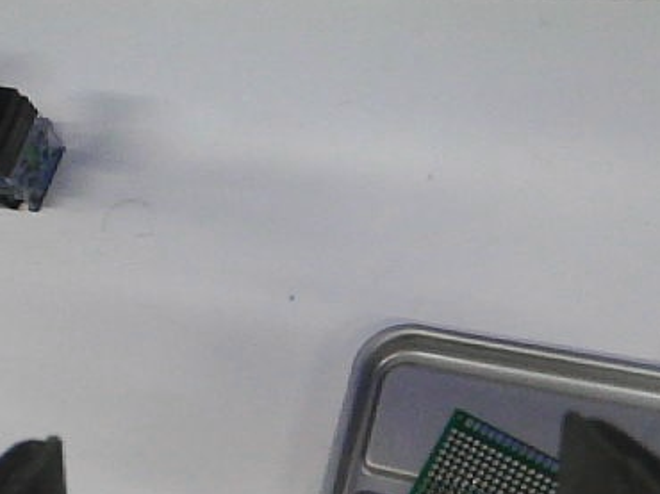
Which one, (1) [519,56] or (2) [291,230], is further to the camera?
(1) [519,56]

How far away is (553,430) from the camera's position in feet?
0.888

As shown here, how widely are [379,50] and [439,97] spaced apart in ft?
0.117

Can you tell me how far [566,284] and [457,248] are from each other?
38 mm

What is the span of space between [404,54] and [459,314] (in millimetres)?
119

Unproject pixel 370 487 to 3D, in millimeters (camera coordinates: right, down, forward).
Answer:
(12, 74, 270)

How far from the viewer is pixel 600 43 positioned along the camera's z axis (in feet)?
1.133

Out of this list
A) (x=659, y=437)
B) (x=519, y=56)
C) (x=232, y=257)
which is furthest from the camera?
(x=519, y=56)

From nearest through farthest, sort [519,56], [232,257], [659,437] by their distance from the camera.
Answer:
[659,437]
[232,257]
[519,56]

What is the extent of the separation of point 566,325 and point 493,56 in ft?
0.390

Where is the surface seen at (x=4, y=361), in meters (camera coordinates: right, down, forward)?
(-0.118, 0.042, 0.316)

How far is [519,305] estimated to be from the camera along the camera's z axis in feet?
0.971

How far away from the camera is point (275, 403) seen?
292mm

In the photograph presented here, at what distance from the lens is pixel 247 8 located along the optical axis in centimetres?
38.7

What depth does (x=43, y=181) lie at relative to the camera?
0.350m

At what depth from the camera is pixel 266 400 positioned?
29.3 centimetres

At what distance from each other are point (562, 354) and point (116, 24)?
0.246 m

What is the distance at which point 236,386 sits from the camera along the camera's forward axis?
29.8 cm

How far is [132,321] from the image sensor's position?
316 mm

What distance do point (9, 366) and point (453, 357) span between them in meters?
0.159

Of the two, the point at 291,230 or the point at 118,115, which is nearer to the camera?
the point at 291,230

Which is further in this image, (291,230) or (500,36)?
(500,36)

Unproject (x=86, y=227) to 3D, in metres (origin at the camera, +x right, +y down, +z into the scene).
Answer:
(-0.095, -0.008, 0.341)
